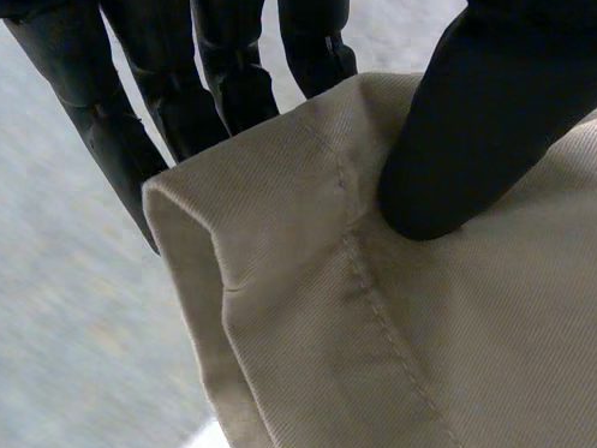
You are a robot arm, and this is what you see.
The camera is separated from the spot at pixel (18, 244) by 47.1 cm.
The depth of the spot at pixel (169, 363) is 51.5 cm.
The distance from the camera to the spot at pixel (19, 59) comes out to 46.5 cm.
The straight-line distance between the spot at pixel (10, 144) and the spot at pixel (9, 356) is 21.5 cm.
Measured point to point, the spot at pixel (18, 244) and the spot at pixel (440, 4) are 55.6 cm apart.
